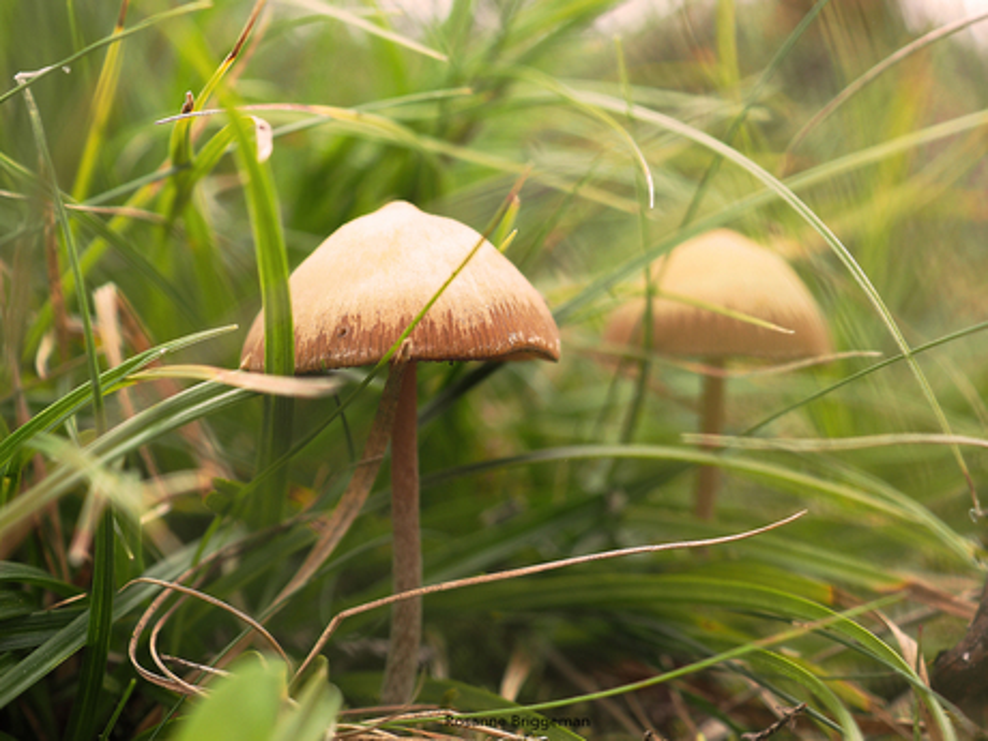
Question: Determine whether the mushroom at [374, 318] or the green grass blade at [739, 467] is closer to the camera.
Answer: the mushroom

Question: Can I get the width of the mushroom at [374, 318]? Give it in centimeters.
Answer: 3.7 centimeters

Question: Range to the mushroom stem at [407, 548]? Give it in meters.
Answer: 0.117 meters

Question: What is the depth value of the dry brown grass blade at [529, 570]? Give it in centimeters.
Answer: 10.0 centimeters

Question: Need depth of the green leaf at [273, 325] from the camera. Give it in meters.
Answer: 0.098 meters

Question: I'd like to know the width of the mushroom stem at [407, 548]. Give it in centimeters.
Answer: 0.4 centimeters

